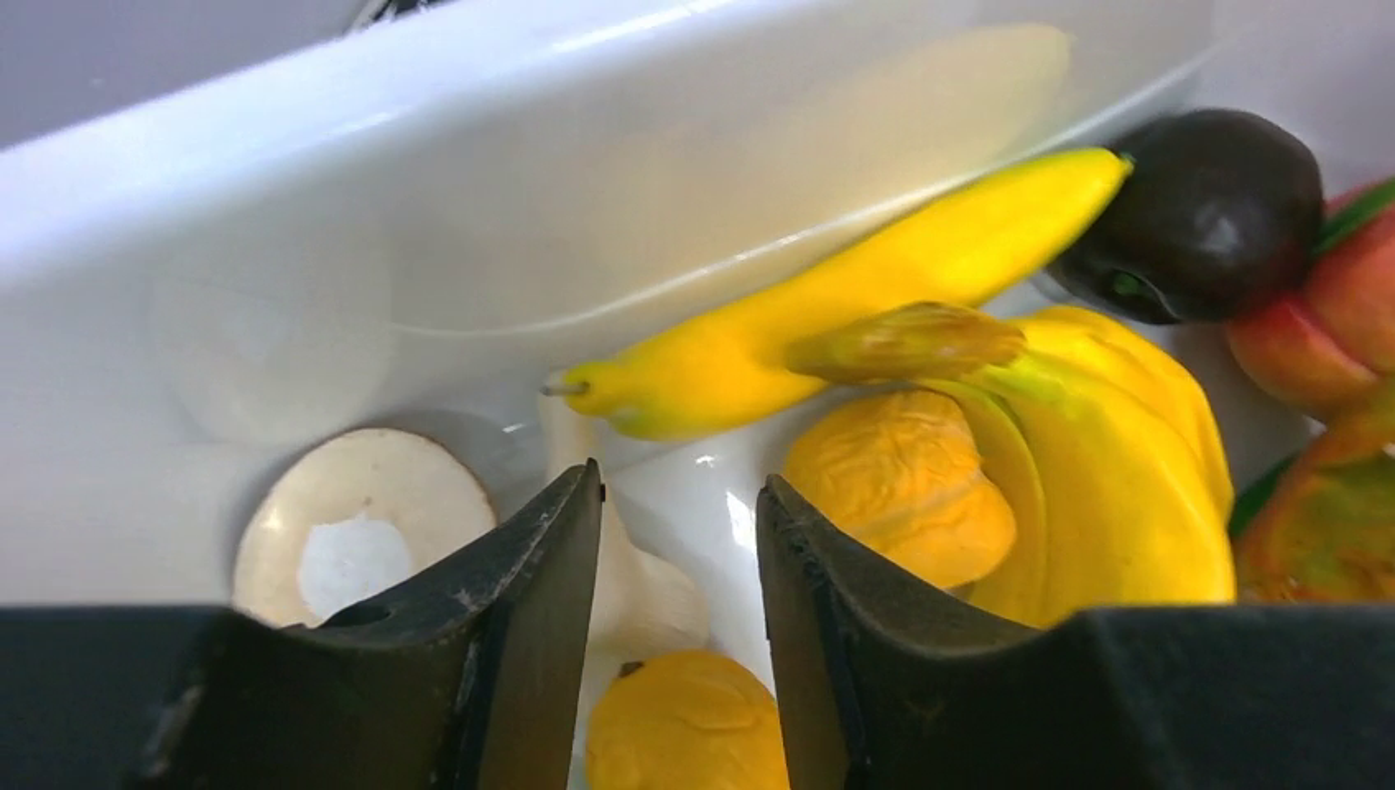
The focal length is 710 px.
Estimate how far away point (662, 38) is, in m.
0.098
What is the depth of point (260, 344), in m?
0.140
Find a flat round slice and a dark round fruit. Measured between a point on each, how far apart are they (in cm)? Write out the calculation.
Flat round slice: pixel (349, 524), depth: about 19.1 cm
Dark round fruit: pixel (1206, 209), depth: about 19.1 cm
Gap in the image plane: about 24.8 cm
Depth gap = 19.1 - 19.1 = 0.0 cm
Distance = sqrt(gap in the image plane^2 + depth gap^2) = sqrt(24.8^2 + 0.0^2) = 24.8 cm
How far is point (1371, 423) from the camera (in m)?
0.164
